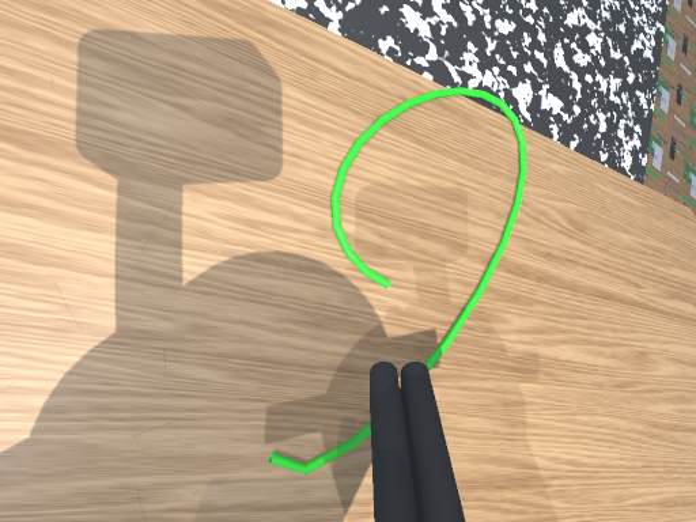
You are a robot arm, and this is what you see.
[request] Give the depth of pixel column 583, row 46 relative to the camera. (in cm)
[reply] About 23.9 cm
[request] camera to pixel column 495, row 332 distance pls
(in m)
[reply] About 0.186 m
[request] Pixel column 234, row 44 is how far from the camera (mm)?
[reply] About 145 mm
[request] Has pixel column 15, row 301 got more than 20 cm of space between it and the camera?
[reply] No
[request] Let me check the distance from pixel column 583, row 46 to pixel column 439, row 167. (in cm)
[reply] About 15.7 cm
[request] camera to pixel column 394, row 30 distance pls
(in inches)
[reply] About 7.0 in
